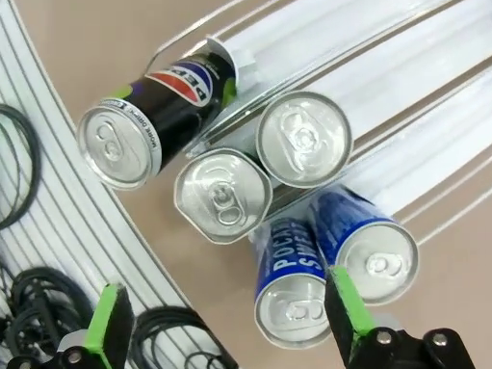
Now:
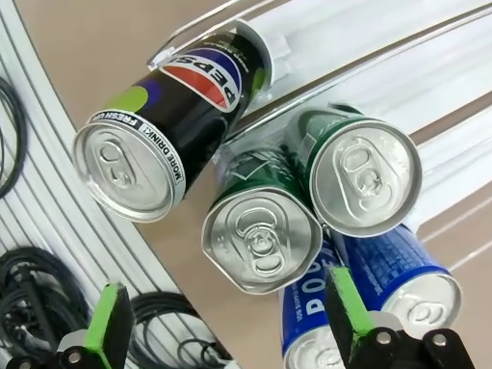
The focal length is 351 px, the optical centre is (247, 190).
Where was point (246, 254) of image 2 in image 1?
[210, 207]
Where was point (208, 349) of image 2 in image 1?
[213, 361]
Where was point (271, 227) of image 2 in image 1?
[230, 183]
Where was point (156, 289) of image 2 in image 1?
[162, 303]
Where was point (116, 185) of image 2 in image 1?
[109, 159]
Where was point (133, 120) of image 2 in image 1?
[121, 104]
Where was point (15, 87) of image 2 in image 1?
[30, 119]
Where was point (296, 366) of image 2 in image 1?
[268, 322]
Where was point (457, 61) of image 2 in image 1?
[413, 54]
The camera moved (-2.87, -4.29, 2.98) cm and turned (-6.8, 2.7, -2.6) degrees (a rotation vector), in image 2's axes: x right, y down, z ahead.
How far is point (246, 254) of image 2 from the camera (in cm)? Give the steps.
In image 1: (210, 207)
Lens distortion: small
Corrected for the turn = (210, 207) rotated by (6.8, -2.7, 2.6) degrees = (193, 163)
Parallax in y = 163 - 254 = -91 px
Pixels from centre = 163 - 190 = -27 px
Depth = (focal length * move down - pixels from centre * move ahead) / parallax = (351 * (-4.29) - (-27) * 2.98) / (-91) = (-1505.79 - (-80.46)) / (-91) = -1425.33 / (-91) = 15.7 cm
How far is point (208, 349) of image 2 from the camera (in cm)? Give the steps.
In image 1: (213, 361)
Lens distortion: too large to triangulate
Estimated depth: about 52.8 cm
